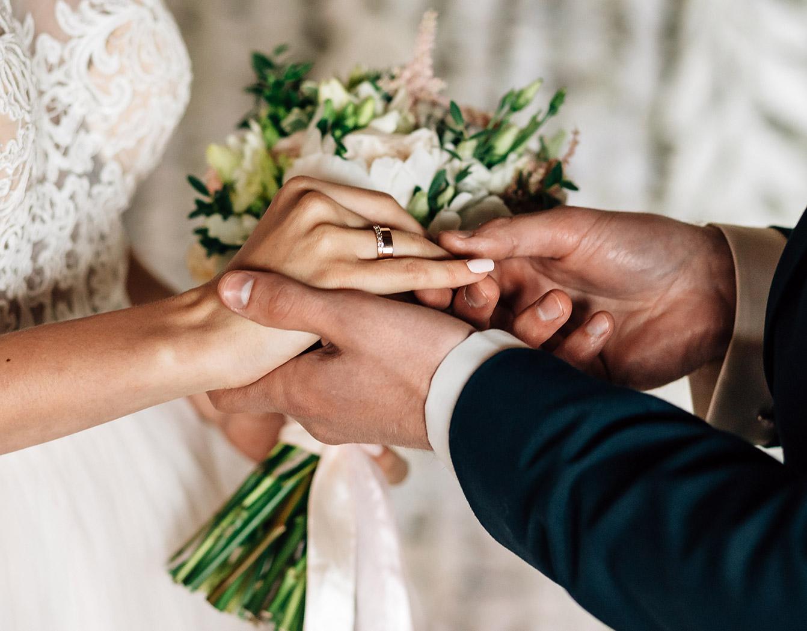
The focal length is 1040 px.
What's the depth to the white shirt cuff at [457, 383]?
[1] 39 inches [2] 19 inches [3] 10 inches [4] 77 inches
[2]
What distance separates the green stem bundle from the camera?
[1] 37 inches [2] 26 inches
[2]
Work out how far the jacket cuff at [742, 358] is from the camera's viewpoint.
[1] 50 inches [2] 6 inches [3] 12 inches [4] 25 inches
[4]
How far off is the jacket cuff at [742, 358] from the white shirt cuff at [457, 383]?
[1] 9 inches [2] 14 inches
[1]
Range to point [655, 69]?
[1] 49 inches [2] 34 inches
[2]
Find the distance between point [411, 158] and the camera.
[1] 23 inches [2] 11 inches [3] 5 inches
[1]
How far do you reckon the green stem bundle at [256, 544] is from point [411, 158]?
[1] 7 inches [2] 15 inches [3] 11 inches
[3]
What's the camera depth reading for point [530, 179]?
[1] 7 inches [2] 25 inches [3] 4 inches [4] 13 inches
[2]
